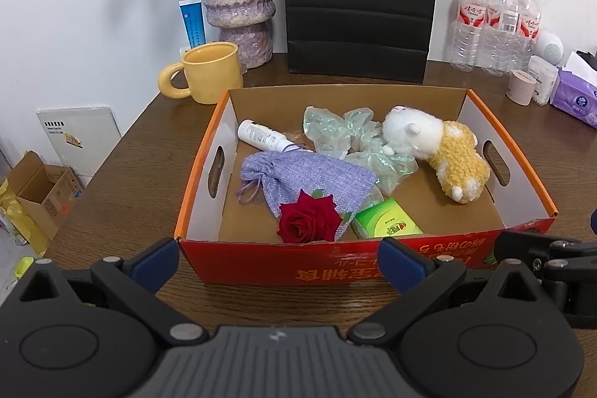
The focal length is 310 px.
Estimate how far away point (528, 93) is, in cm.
44.3
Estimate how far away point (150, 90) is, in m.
0.81
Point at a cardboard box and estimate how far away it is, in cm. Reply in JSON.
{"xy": [52, 206], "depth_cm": 99.3}
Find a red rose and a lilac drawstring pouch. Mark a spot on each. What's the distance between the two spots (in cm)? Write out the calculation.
Red rose: at (310, 219), depth ≈ 25.5 cm
Lilac drawstring pouch: at (282, 174), depth ≈ 31.1 cm
Difference across the image ≈ 4.2 cm
Depth difference = 31.1 - 25.5 = 5.6 cm
Straight-line distance = √(difference across the image² + depth difference²) = √(4.2² + 5.6²) = 7.0 cm
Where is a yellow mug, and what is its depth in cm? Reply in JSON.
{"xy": [210, 66], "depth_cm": 46.2}
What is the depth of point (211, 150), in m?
0.32
